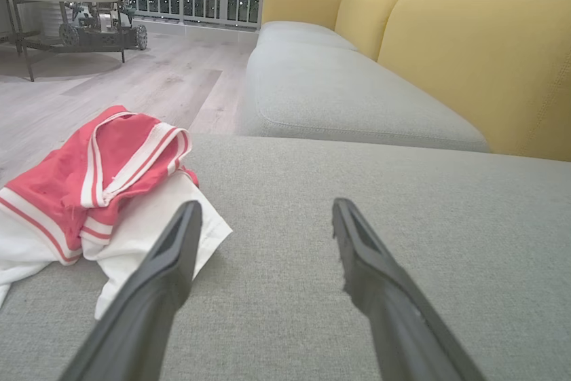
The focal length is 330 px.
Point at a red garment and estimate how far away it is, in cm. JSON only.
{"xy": [124, 151], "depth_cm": 29.2}
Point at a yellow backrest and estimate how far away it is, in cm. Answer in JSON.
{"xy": [553, 60], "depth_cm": 65.8}
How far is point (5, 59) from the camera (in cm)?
222.3
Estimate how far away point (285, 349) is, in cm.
22.1
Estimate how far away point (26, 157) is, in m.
1.143
